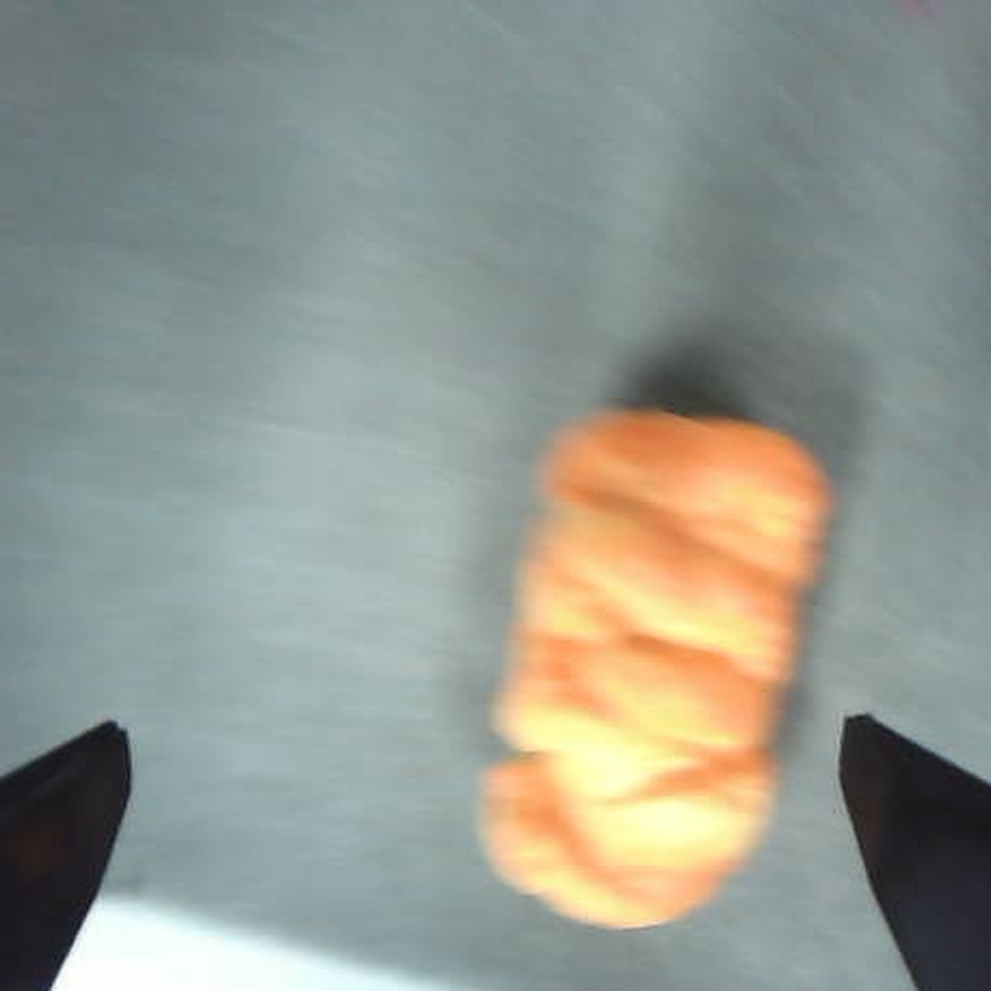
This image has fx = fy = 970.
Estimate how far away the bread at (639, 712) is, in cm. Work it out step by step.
Physical size ≈ 11.3 cm
Edges: (596, 925), (701, 418)
Size in pixels = sqrt((701 - 596)^2 + (925 - 418)^2) = 518 px
Distance = focal length * physical size / size in pixels = 970 * 11.3 / 518 = 21.2 cm
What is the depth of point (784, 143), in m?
0.227
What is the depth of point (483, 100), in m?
0.244
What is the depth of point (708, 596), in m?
0.203
